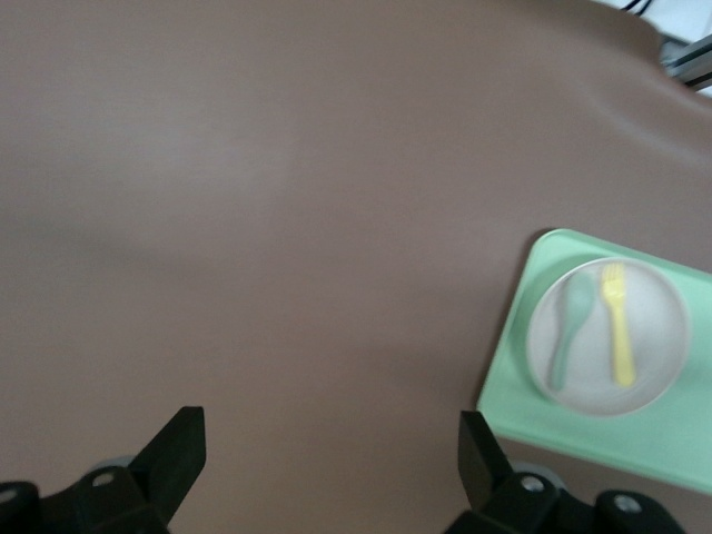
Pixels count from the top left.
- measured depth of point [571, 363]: 52 centimetres.
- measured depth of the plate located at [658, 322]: 52 centimetres.
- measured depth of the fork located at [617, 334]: 52 centimetres.
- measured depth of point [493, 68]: 50 centimetres.
